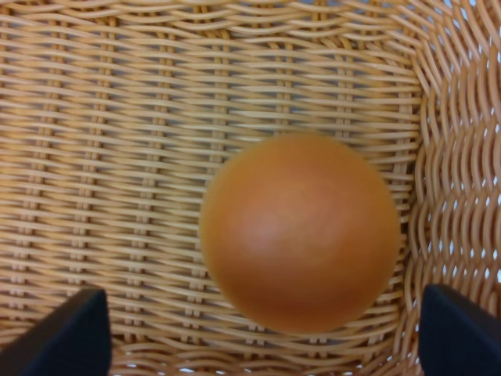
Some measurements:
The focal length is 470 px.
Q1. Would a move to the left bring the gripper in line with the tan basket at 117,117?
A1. Yes.

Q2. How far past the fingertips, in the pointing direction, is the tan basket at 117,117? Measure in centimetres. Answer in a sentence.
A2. Along the gripper's pointing direction, the tan basket at 117,117 lies ahead of the fingertips by 9.4 centimetres.

